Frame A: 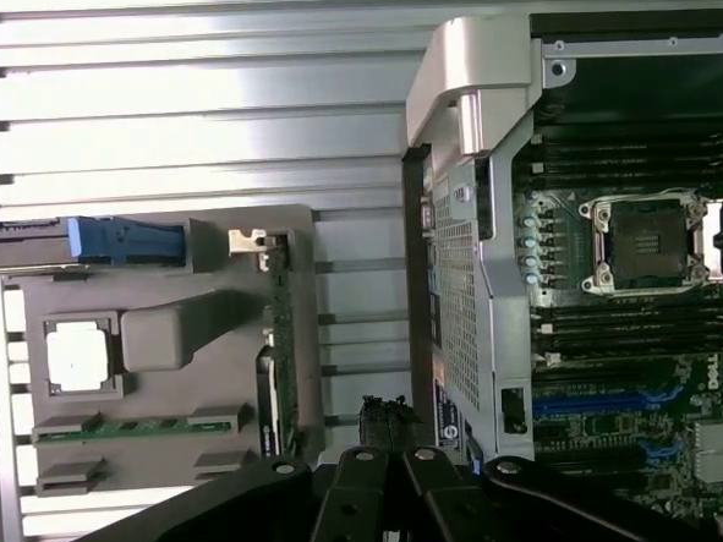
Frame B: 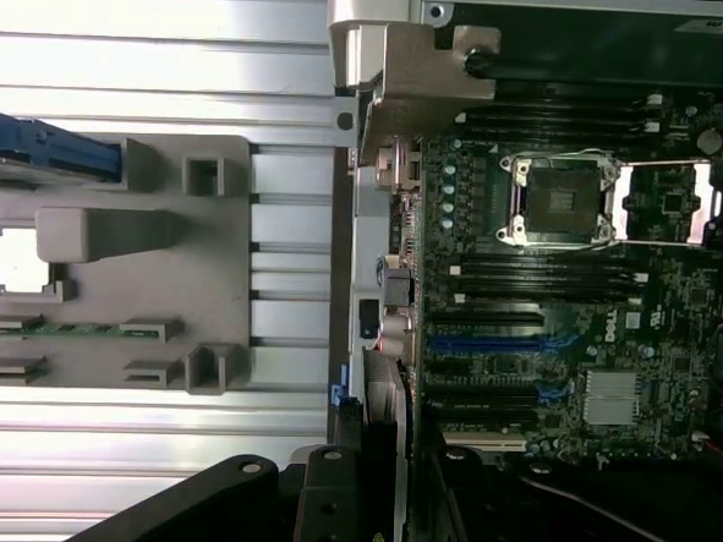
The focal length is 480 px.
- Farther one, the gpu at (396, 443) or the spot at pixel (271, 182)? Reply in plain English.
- The spot at pixel (271, 182) lies farther out.
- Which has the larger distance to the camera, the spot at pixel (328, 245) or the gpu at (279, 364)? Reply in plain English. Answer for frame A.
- Looks like the spot at pixel (328, 245).
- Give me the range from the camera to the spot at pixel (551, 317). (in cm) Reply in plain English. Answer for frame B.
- 38.9 centimetres.
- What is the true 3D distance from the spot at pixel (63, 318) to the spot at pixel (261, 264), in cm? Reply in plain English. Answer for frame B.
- Approximately 16.8 centimetres.
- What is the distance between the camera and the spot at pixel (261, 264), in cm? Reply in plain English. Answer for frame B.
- I'd estimate 40.1 centimetres.
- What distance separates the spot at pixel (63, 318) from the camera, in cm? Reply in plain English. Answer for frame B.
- Roughly 39.4 centimetres from the viewpoint.
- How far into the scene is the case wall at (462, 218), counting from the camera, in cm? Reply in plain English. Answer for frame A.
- About 21.9 centimetres from the camera.
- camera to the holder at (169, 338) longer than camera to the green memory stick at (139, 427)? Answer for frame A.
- nope
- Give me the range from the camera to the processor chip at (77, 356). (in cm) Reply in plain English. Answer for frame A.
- Depth: 34.6 centimetres.
